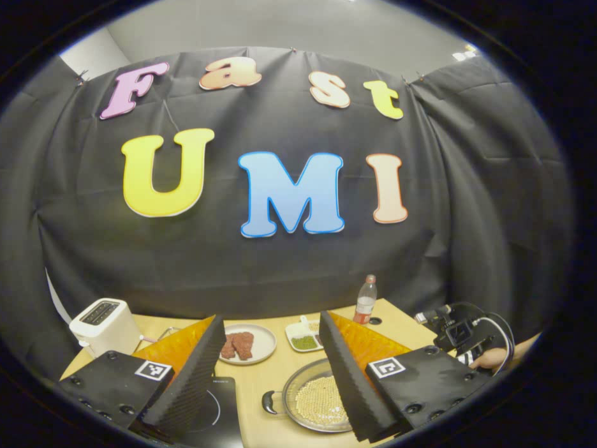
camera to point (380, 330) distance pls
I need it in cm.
Looks like 58.2 cm.
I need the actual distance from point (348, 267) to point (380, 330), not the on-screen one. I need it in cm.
The distance is about 30.7 cm.
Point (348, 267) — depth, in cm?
Roughly 77.2 cm from the viewpoint.
